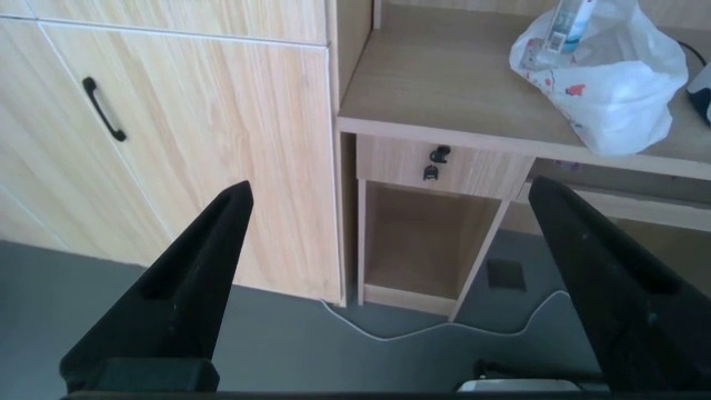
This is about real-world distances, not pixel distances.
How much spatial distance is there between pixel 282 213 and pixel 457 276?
0.49 m

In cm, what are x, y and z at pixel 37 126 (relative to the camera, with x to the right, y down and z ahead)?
(-55.7, -14.4, 64.9)

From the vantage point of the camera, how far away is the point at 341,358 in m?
0.92

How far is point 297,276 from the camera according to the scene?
877mm

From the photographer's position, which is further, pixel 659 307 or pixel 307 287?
pixel 307 287

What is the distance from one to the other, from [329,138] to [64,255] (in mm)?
945

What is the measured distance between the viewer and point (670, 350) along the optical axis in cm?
7.1

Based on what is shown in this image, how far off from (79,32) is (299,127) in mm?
319

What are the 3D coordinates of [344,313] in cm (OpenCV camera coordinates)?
(-2.0, 28.7, 98.6)

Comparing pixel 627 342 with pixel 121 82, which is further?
pixel 121 82

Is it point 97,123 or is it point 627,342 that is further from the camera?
point 97,123

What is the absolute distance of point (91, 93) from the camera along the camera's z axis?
554 millimetres

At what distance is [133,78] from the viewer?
21.21 inches

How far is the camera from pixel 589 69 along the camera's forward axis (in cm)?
46.4

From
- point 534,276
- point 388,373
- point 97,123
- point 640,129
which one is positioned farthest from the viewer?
point 534,276

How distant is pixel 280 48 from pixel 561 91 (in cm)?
38.5

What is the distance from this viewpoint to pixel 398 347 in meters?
0.94

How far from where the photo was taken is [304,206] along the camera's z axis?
0.69 metres

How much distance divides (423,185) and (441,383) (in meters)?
0.56

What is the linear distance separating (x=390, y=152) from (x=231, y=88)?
25.3cm

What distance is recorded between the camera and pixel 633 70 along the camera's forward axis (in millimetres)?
437

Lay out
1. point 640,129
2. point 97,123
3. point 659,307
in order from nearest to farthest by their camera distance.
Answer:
point 659,307, point 640,129, point 97,123

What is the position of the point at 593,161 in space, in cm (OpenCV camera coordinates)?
(33.8, -6.4, 50.9)
